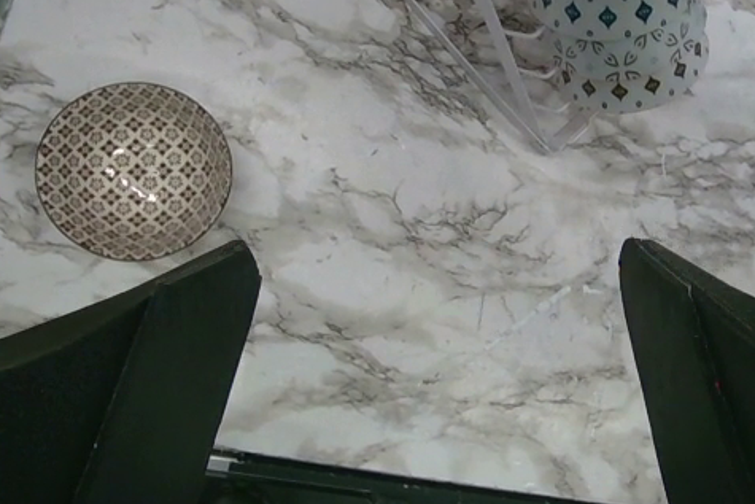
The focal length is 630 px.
Prompt: After the wrist spins the camera 360 degrees about its viewing axis, where does the brown-patterned bowl at x=132, y=170 appear, right or left?
Response: left

Prompt: Splitting the image down the middle, would the right piece hold more or less of the blue-patterned bowl at x=622, y=32 than the left piece?
Response: more

